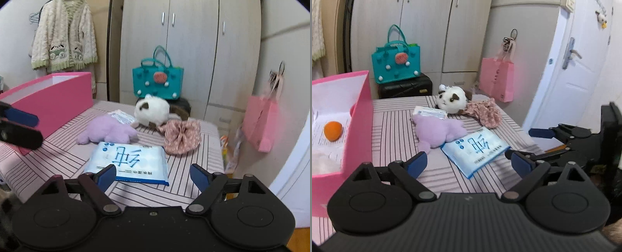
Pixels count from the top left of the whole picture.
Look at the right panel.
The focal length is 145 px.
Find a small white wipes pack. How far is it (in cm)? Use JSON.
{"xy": [430, 112], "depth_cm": 33.3}
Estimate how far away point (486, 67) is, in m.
1.028
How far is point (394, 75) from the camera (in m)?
0.765
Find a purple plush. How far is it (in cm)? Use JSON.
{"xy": [437, 131], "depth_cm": 26.9}
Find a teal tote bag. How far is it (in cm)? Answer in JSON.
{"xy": [396, 60], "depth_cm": 69.5}
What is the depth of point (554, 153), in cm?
17.5
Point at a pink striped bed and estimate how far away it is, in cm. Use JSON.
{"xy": [399, 124], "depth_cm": 31.0}
